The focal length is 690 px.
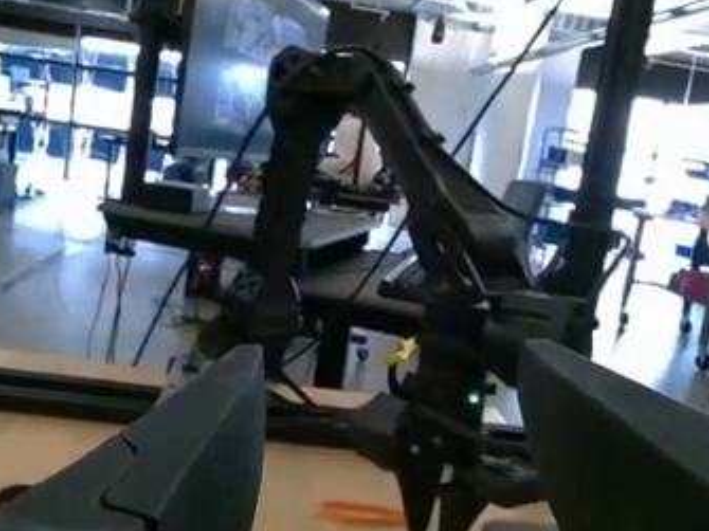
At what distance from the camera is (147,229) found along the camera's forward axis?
1339 millimetres

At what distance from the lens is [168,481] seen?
0.06 metres

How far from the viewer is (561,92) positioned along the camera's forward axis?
5.24 m

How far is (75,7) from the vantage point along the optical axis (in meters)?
5.49

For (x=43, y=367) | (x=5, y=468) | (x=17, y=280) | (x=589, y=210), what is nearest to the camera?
(x=5, y=468)

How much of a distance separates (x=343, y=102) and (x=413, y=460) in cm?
32.2

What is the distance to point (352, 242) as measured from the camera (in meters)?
1.56

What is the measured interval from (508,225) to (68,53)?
18.759 ft

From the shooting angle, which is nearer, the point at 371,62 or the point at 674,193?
the point at 371,62

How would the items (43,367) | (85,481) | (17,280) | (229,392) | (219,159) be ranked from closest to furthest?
(85,481)
(229,392)
(43,367)
(219,159)
(17,280)

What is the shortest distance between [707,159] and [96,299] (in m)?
4.58

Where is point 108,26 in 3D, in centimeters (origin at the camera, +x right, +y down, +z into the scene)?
(-202.2, -196.5, 547.7)

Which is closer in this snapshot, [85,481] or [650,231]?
[85,481]

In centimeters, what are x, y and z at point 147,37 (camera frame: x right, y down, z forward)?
(-41.3, -45.4, 133.0)

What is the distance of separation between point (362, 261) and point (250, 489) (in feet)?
4.78

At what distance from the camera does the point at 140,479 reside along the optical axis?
2.53 inches

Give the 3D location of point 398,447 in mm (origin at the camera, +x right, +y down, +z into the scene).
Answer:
(31, 131, 500)

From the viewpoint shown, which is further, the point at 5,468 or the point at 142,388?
the point at 142,388

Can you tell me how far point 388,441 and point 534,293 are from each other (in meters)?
0.16

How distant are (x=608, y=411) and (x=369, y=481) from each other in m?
0.65

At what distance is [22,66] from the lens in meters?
5.34

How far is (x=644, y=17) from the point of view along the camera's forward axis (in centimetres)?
71.5

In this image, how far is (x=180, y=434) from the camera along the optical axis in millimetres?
74
